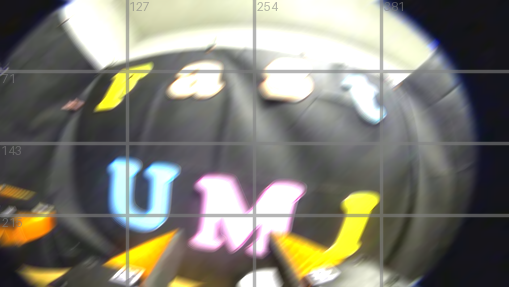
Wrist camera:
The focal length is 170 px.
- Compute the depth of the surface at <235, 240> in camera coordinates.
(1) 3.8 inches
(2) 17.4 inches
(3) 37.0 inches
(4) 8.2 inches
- (2) 17.4 inches
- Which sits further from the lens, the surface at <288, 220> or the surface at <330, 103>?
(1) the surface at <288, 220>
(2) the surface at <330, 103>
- (2) the surface at <330, 103>
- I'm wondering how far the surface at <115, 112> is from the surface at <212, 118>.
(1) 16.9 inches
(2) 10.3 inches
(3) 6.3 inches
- (1) 16.9 inches
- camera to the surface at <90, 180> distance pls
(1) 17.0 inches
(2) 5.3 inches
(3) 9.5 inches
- (1) 17.0 inches
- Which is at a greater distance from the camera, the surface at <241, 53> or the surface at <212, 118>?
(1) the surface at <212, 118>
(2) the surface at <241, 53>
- (2) the surface at <241, 53>
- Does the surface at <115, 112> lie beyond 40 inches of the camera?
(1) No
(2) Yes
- (1) No
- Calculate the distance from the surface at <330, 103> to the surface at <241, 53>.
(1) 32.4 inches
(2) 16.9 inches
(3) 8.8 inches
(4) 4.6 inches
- (2) 16.9 inches
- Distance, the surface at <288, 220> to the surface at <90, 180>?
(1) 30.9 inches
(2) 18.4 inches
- (1) 30.9 inches
